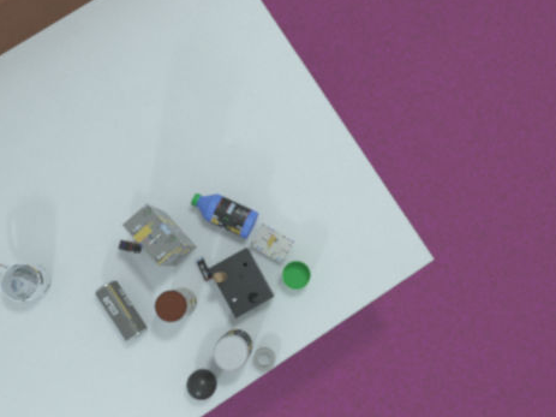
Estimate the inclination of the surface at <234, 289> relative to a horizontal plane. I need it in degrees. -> 0 degrees
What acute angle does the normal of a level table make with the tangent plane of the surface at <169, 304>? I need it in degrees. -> 90 degrees
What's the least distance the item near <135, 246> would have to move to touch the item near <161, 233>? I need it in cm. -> 2 cm
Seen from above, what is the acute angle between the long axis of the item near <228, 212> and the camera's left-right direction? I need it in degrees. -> 25 degrees
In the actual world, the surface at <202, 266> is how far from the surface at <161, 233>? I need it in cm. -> 17 cm
